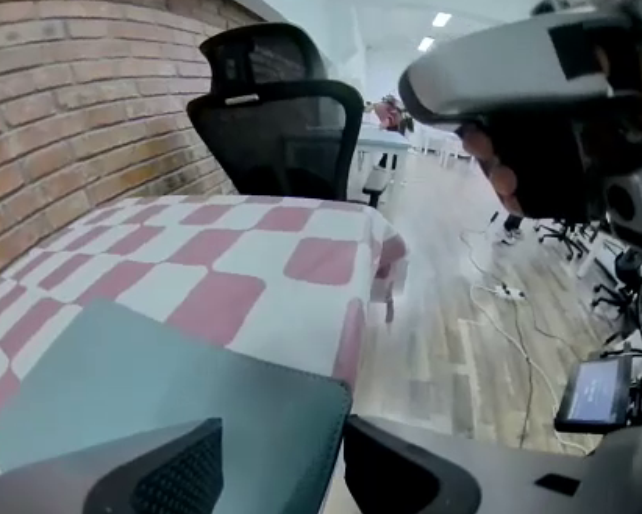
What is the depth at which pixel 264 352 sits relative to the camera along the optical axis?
0.463ft

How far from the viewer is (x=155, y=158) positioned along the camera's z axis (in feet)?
1.93

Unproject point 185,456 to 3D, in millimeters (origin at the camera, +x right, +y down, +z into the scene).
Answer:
(-41, 61, 48)

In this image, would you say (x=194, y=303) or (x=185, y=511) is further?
(x=194, y=303)

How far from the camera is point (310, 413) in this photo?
0.334 ft

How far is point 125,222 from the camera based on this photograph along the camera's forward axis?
33.5 centimetres

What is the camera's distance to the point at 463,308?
1261mm

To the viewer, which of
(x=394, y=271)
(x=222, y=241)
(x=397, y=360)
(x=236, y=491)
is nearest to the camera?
(x=236, y=491)

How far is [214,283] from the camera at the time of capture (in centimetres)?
19.9

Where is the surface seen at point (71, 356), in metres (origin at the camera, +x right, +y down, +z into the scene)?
(-0.187, 0.067, 0.107)

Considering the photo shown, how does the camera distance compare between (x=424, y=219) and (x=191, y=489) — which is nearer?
(x=191, y=489)

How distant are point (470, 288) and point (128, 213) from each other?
1.71 m

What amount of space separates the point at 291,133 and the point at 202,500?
2.195ft

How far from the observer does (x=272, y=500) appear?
6.7 centimetres

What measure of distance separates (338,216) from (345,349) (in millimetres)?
218

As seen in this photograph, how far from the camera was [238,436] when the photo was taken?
0.09 metres

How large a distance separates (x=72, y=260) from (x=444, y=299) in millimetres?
1547

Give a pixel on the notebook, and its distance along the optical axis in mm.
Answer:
[144,369], 110 mm
